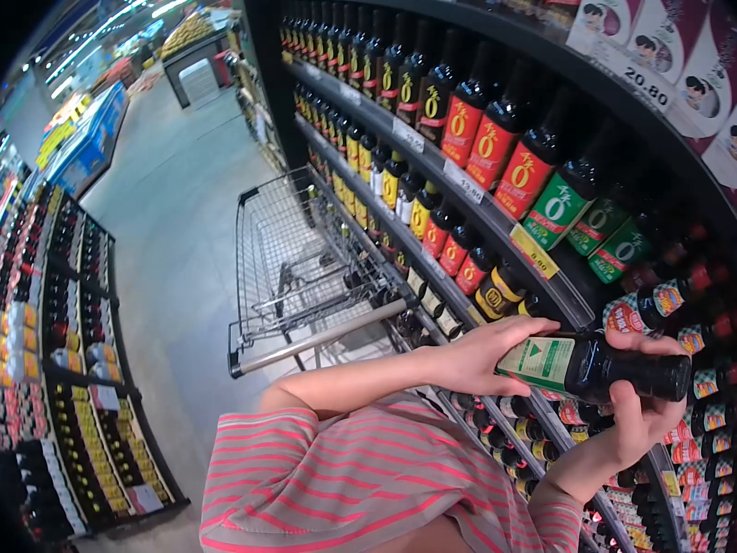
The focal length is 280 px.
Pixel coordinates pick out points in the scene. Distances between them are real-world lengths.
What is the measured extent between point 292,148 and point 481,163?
40.89 inches

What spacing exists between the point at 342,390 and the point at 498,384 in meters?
0.18

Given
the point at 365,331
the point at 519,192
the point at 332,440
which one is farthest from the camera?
the point at 365,331

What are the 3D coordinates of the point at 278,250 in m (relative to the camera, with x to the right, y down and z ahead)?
(-0.398, -0.115, 1.200)

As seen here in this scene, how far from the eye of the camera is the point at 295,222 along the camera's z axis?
1236mm

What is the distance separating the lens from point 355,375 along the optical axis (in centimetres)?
31.7

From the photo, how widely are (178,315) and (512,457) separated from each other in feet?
6.77

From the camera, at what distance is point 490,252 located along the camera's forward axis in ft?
1.65

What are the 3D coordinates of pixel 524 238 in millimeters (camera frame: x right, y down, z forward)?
(230, -59, 374)

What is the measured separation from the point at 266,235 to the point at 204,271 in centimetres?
78.6

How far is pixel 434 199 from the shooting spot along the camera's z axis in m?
0.60

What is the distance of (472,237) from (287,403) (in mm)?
444

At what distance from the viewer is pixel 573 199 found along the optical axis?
0.27m

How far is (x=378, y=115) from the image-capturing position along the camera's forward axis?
0.52m

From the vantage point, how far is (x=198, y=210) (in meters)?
1.91

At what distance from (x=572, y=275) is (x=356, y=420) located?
40.4 centimetres

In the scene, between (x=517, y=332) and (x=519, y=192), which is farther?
(x=519, y=192)

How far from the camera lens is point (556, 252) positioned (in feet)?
1.29

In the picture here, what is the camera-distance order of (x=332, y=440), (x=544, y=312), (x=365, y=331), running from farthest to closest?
(x=365, y=331) → (x=544, y=312) → (x=332, y=440)

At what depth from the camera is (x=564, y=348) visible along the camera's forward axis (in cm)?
20.1

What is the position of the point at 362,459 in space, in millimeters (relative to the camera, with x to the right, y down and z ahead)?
(-8, 165, 219)

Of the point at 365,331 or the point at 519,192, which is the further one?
the point at 365,331
